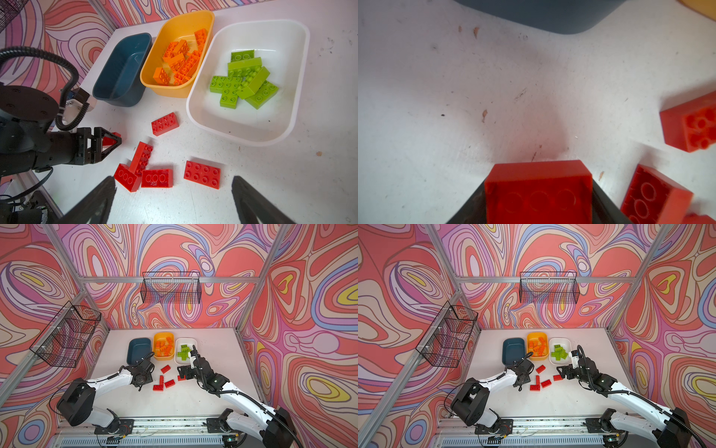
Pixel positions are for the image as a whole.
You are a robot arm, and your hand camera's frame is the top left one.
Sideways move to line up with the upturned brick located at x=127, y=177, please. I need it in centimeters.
9.9 centimeters left.

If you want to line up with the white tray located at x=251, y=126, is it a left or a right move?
Right.

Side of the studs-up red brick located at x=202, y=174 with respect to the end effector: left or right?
Right.

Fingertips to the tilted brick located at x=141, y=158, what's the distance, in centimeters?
20.4 centimeters.

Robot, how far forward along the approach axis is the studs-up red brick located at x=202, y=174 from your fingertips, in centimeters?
9.4 centimeters.

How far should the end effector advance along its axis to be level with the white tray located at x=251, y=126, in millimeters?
143 millimeters.

